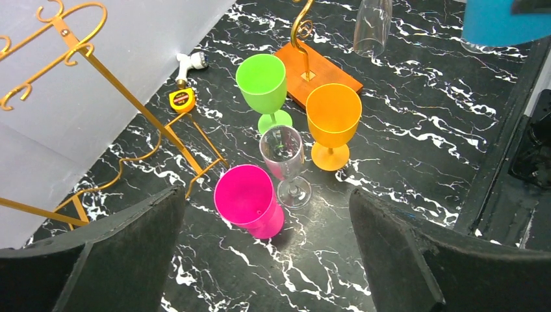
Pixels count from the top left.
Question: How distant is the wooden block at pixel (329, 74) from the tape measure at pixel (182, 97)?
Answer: approx. 34.1 cm

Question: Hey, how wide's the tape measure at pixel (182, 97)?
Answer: approx. 6.0 cm

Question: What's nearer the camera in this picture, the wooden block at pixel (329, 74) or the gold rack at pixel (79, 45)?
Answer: the gold rack

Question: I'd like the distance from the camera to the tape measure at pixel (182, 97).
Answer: approx. 65.9 cm

